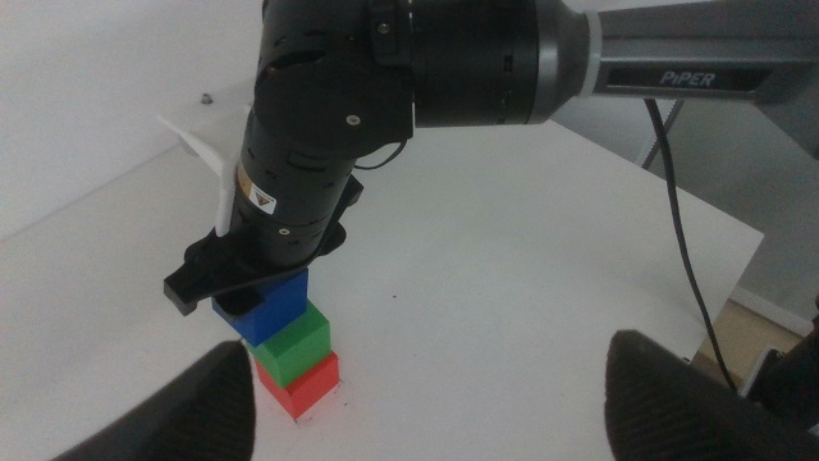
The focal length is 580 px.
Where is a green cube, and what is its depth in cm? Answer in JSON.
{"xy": [291, 352], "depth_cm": 43.4}
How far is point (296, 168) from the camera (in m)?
0.259
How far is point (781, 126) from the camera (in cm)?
24.6
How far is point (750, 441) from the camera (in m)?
0.076
